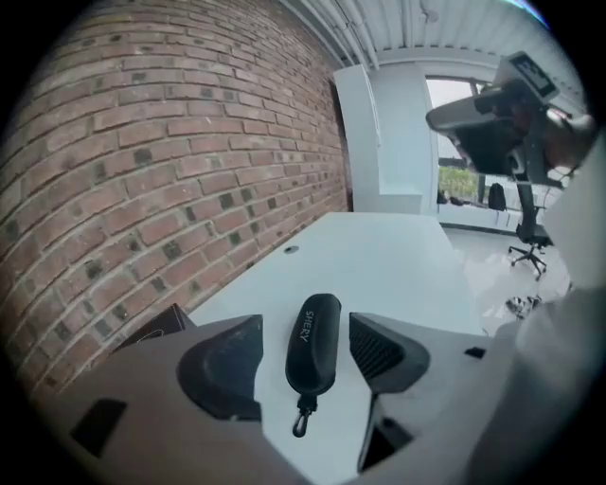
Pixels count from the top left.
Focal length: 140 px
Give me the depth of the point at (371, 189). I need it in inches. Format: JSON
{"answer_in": 44.4}
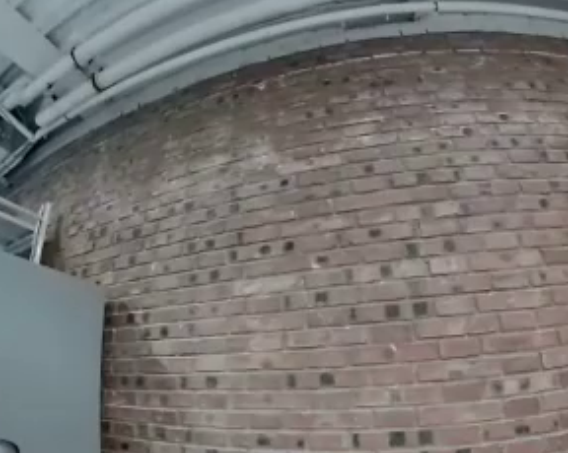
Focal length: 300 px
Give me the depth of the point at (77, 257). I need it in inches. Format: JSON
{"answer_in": 48.5}
